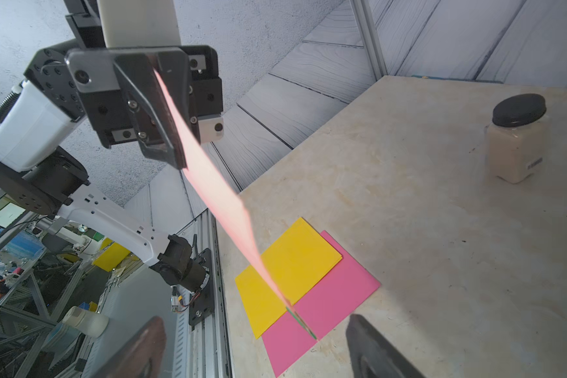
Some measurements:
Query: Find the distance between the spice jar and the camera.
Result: 26.4 cm
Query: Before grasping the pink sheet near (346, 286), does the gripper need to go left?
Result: no
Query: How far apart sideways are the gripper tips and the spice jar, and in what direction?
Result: right 31.2 cm
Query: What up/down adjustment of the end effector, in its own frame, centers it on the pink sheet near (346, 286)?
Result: down 19.0 cm
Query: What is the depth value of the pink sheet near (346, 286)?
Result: 35.1 cm
